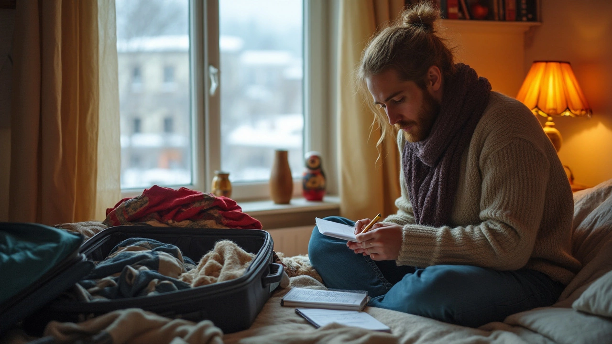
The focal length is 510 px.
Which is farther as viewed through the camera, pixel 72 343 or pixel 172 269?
pixel 172 269

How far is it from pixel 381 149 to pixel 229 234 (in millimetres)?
1127

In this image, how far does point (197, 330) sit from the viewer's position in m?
0.96

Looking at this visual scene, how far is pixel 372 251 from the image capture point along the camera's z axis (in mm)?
1335

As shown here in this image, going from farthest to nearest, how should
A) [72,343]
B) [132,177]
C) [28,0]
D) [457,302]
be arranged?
1. [132,177]
2. [28,0]
3. [457,302]
4. [72,343]

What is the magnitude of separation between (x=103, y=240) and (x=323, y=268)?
2.15 feet

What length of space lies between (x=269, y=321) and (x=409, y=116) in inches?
26.8

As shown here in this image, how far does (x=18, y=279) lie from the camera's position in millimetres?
1013

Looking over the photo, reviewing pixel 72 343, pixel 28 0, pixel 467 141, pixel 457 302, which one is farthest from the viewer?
pixel 28 0

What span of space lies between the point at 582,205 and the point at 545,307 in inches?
23.2

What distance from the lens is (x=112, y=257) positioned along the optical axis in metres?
1.30

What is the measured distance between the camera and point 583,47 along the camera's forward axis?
7.51 feet

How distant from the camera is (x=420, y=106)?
143 cm

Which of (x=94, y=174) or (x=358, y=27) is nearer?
(x=94, y=174)

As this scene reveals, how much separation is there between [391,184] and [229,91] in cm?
92

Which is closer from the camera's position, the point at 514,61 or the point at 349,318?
the point at 349,318

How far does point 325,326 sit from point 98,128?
4.34 ft

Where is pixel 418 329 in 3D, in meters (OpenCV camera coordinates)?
(0.25, 0.35, 1.14)

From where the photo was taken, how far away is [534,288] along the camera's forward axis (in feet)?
4.19

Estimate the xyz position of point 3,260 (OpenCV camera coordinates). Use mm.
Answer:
(-599, 176, 1013)

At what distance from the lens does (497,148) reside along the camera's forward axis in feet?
4.17

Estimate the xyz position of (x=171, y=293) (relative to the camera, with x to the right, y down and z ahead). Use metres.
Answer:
(-0.28, 0.25, 1.06)

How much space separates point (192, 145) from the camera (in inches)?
97.3
